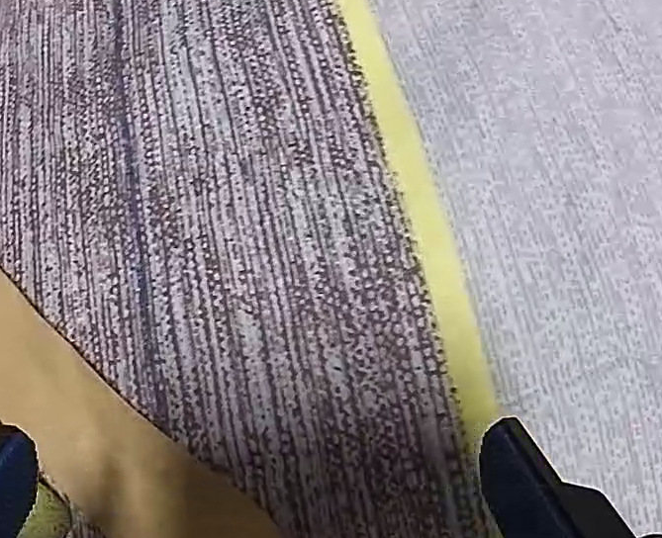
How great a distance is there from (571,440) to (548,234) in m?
0.055

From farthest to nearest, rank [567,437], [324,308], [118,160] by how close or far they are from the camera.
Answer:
[118,160]
[324,308]
[567,437]

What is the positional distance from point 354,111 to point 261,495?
116 millimetres

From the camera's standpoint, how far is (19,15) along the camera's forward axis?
0.763ft

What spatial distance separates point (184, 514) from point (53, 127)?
148 mm

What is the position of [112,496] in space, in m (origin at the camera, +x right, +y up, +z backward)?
(-0.063, -0.068, -0.162)

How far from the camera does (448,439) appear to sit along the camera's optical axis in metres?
0.151

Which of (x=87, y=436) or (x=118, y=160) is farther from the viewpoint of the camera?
(x=118, y=160)

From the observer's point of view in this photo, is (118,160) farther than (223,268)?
Yes

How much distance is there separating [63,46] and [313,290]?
149 millimetres

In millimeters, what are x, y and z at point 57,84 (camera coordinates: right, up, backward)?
(-106, 73, -214)

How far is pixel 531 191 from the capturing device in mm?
164

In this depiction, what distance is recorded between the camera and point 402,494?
14.9cm

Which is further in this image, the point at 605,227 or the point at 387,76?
the point at 387,76

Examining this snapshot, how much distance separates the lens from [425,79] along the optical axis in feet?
0.589

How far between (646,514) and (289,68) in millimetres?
170

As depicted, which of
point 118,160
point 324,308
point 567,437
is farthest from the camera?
point 118,160

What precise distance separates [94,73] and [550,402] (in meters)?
0.193

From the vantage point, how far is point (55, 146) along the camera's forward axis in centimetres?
20.6

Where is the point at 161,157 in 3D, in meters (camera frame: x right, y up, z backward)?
(-0.056, 0.037, -0.194)

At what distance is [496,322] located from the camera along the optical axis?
0.156 m

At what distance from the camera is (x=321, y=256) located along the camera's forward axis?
17.2 centimetres

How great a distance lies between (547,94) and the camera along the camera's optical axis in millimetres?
170
